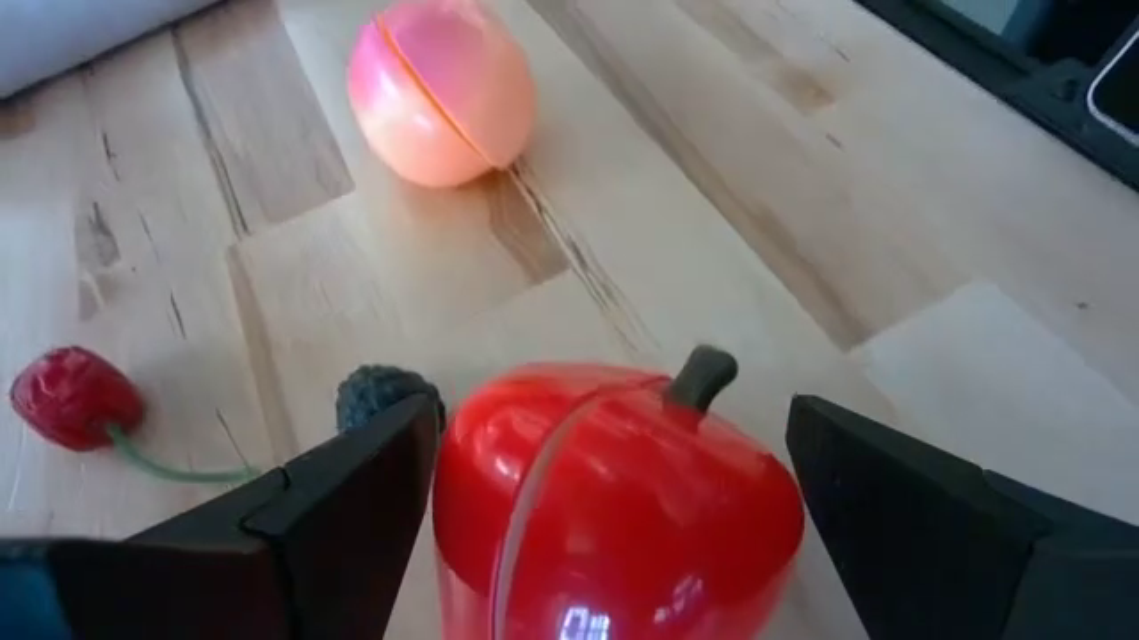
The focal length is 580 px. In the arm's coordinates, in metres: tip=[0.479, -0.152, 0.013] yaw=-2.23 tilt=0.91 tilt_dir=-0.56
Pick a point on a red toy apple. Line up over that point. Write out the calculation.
Red toy apple: at (605, 498)
Spot straight below the gripper: (627, 425)
Offset right in the image ~ -0.002 m
Offset up in the image ~ -0.020 m
Image right, in the arm's axes = (cos(yaw), sin(yaw)) = (cos(-2.23), sin(-2.23)) = (-0.612, -0.790)
Image up, in the arm's axes = (-sin(yaw), cos(yaw)) = (0.790, -0.612)
Move = offset right * image right + offset up * image up = -0.002 * (-0.612, -0.790) + (-0.020) * (0.790, -0.612) = (-0.015, 0.014) m
Target = tip + move = (0.479, -0.152) + (-0.015, 0.014) = (0.464, -0.138) m
Length of the move = sqrt((-0.015)**2 + 0.014**2) = 0.021 m
Already lined up (within 0.02 m)? 0.021 >= 0.02, so no
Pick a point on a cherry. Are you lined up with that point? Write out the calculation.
Cherry: at (63, 395)
Spot straight below the gripper: (627, 425)
Offset right in the image ~ -0.131 m
Offset up in the image ~ 0.015 m
Image right, in the arm's axes = (cos(yaw), sin(yaw)) = (cos(-2.23), sin(-2.23)) = (-0.612, -0.790)
Image up, in the arm's axes = (-sin(yaw), cos(yaw)) = (0.790, -0.612)
Move = offset right * image right + offset up * image up = -0.131 * (-0.612, -0.790) + 0.015 * (0.790, -0.612) = (0.092, 0.094) m
Target = tip + move = (0.479, -0.152) + (0.092, 0.094) = (0.571, -0.058) m
Length of the move = sqrt(0.092**2 + 0.094**2) = 0.132 m
Lined up (within 0.02 m)? 0.132 >= 0.02, so no
